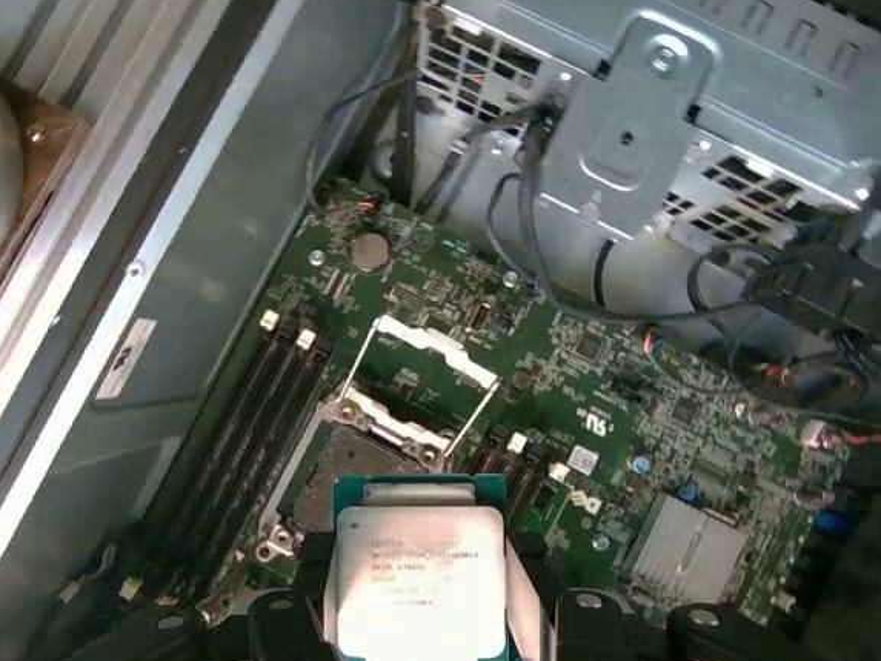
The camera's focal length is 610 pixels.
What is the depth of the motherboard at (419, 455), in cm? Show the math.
Real size ≈ 30.2 cm
Endpoints: (226, 367), (769, 616)
Size in pixels = √((769 - 226)² + (616 - 367)²) = 597 px
Depth = focal length × real size / size in pixels = 610 × 30.2 / 597 = 30.9 cm
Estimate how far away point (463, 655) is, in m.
0.15
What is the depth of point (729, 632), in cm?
10.1
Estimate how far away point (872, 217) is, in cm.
23.9
